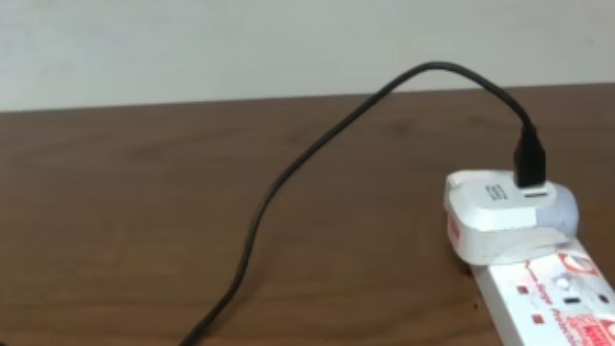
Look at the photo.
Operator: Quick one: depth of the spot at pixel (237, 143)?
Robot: 21.2 in
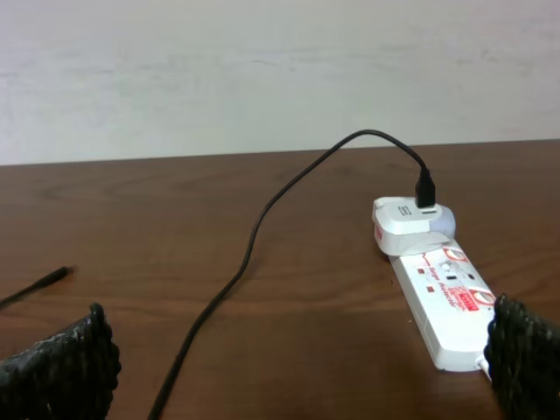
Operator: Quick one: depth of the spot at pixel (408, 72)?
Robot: 21.9 in
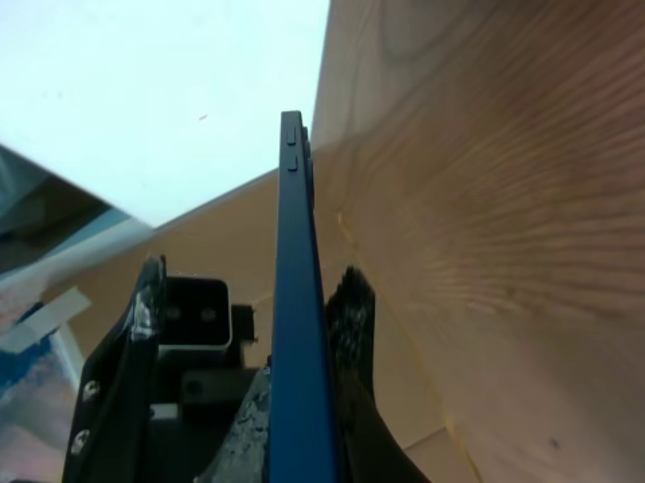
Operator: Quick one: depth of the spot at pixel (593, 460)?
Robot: 15.5 in
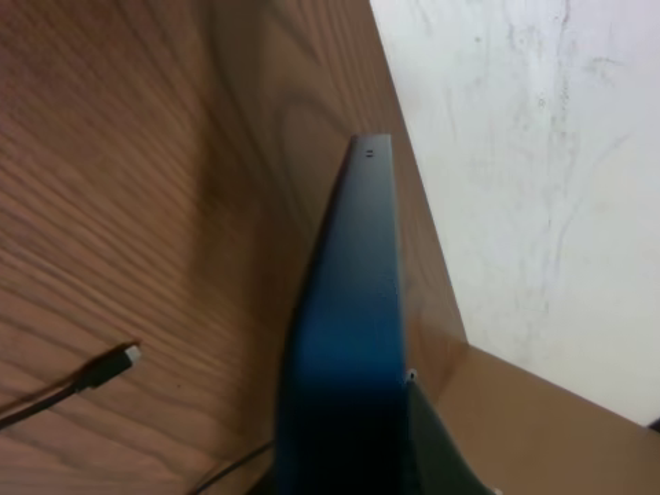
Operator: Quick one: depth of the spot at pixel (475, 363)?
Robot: 35.8 in
